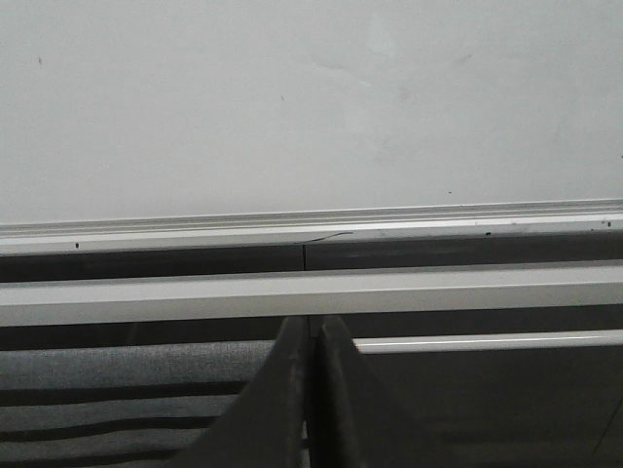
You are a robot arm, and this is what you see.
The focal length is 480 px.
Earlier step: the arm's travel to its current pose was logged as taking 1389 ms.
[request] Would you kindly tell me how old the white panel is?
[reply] I'm sorry, but I can't tell the panel's age from a photo.
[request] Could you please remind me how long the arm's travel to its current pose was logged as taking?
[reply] The arm's travel was logged as taking 1389 ms.
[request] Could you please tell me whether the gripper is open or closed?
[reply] It appears closed.
[request] quick q: the spot at pixel [285, 212] under 40 centimeters from the cam? (Y/N)
[reply] Y
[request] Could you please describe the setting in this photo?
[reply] It is a close view of a plain, pale panel with light metal-looking rails and a dark area below it.
